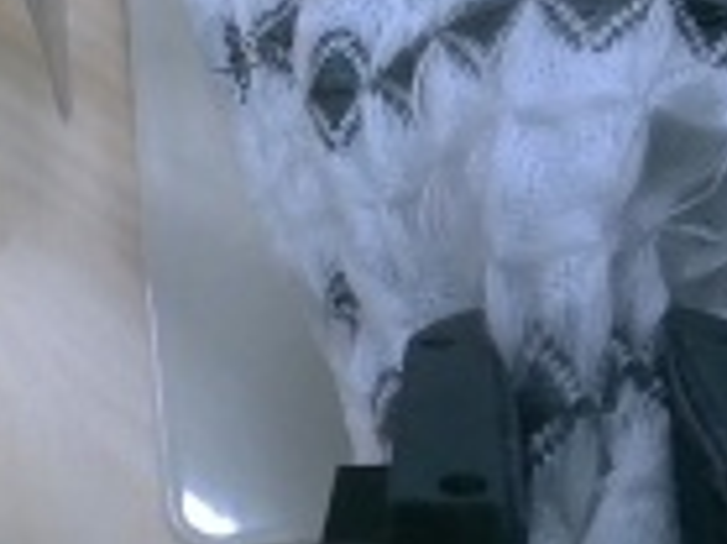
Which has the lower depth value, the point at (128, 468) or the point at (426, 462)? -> That would be the point at (426, 462).
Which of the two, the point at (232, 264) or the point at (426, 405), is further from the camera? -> The point at (232, 264) is the farther one.
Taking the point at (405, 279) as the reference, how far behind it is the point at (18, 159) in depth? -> Around 10.7 cm, I think.
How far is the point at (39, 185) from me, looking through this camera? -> About 21.5 cm from the camera.
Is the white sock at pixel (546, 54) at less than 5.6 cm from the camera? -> no
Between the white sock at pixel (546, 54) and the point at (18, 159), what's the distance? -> I'd say 14.3 cm.
